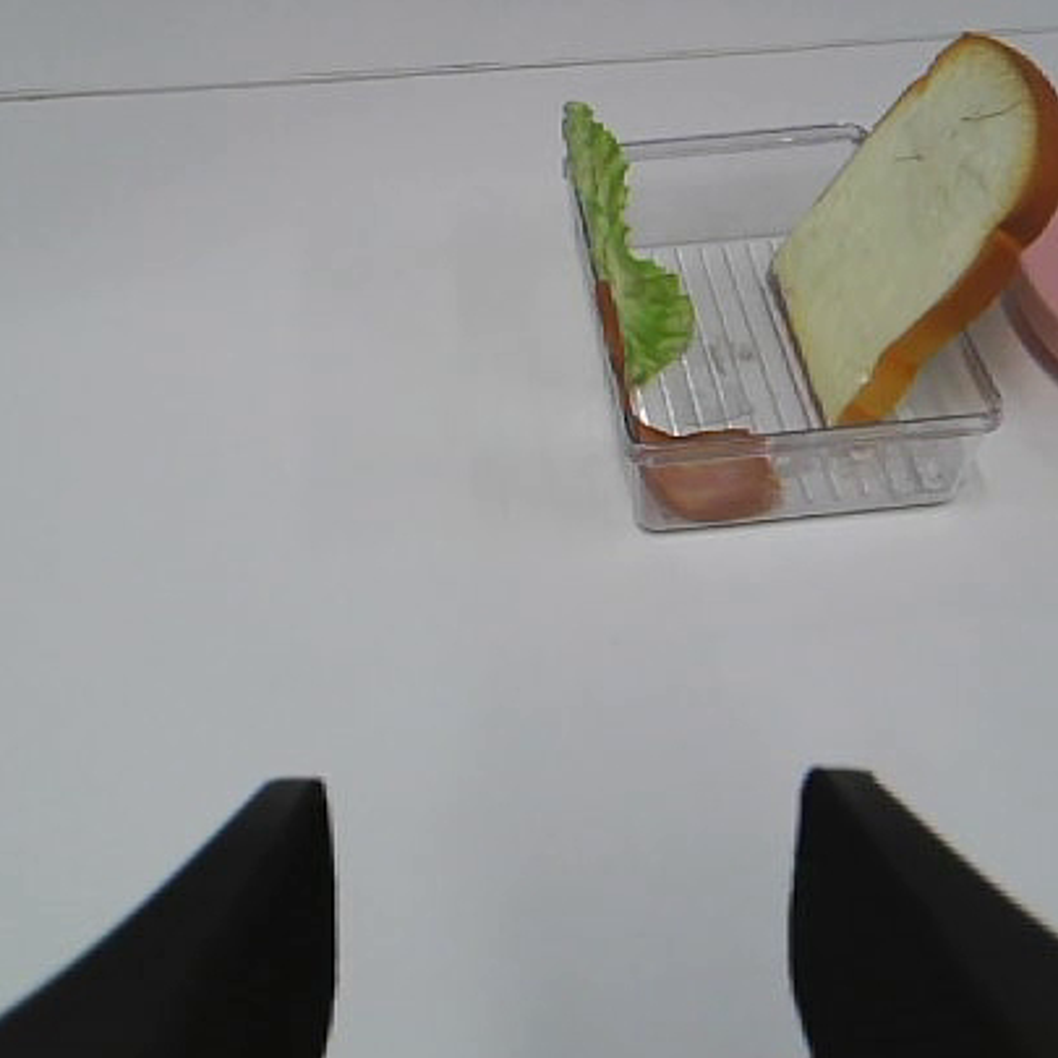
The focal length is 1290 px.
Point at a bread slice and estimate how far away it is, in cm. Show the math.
Position in the image: (913, 241)
Endpoints: (807, 374), (1042, 77)
Apparent span = √((1042 − 807)² + (374 − 77)²) = 379 px
Real span ≈ 13.5 cm
Distance = focal length × real span ÷ apparent span = 1290 × 13.5 ÷ 379 = 45.9 cm
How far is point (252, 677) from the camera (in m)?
0.440
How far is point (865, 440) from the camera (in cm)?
45.1
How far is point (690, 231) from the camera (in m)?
0.595
